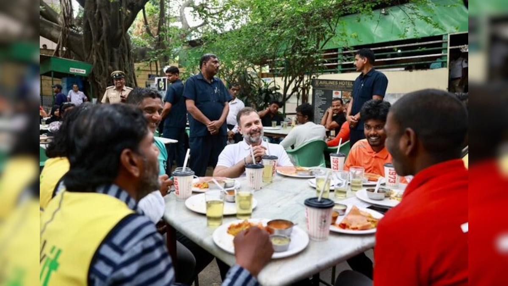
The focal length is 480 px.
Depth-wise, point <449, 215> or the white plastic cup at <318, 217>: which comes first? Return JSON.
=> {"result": "point <449, 215>"}
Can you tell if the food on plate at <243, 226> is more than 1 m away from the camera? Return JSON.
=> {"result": true}
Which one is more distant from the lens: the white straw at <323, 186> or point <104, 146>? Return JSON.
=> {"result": "white straw at <323, 186>"}
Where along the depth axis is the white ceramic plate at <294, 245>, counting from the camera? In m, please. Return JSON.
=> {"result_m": 1.36}
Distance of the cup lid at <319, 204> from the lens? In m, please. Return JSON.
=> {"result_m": 1.39}
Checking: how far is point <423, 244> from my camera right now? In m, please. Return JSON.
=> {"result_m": 1.09}
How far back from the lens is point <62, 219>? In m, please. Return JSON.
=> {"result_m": 1.10}
